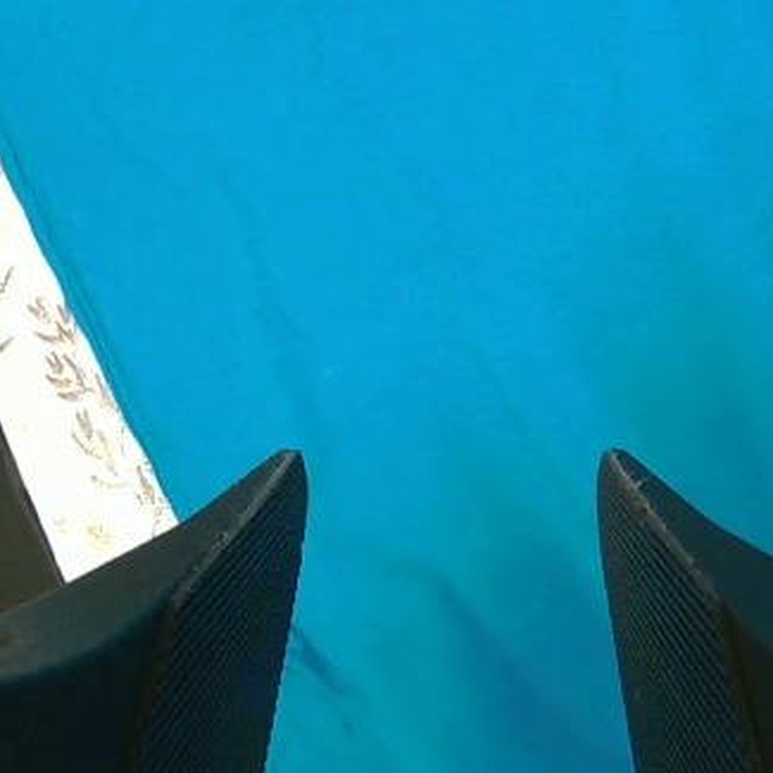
jaw tip to the teal cloth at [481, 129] distance ... 14.2 centimetres
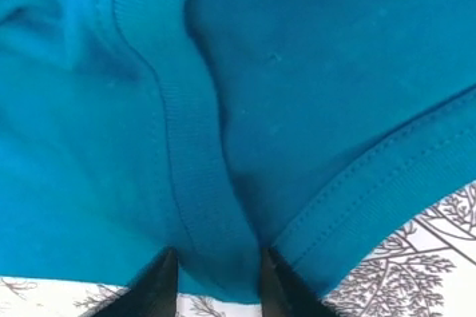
jaw tip to the teal cloth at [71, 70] distance ... 6.4 centimetres
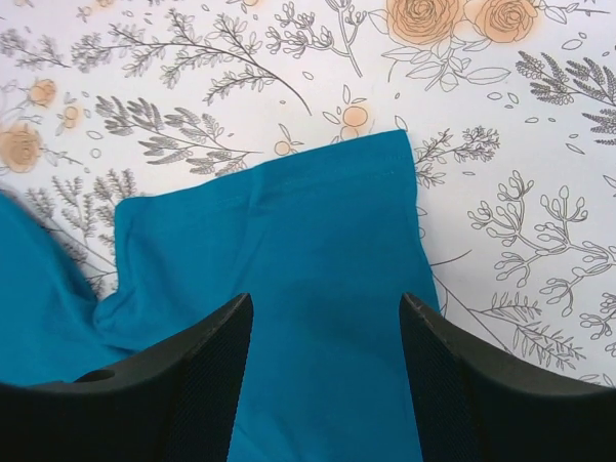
jaw tip to the teal cloth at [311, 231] distance ... 6.9 centimetres
